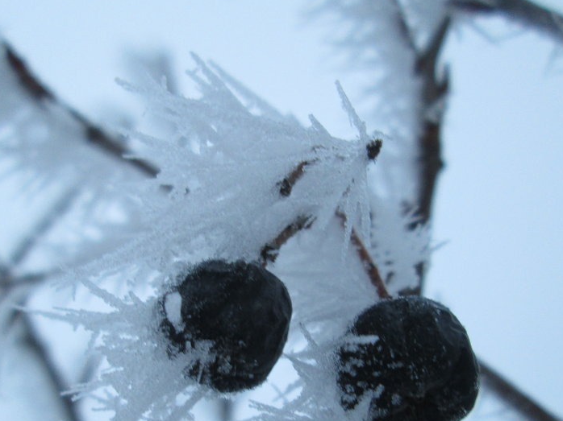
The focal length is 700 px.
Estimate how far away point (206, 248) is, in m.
0.044
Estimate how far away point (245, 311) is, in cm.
4.0
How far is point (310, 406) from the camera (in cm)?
4.4
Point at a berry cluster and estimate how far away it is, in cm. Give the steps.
Pixel: (369, 356)
Edge pixels: (161, 304), (477, 389)
Size in pixels = √((477 - 161)² + (389 - 304)²) = 327 px
True size ≈ 2.0 cm
Depth = focal length · true size / size in pixels = 700 · 2.0 / 327 = 4.3 cm
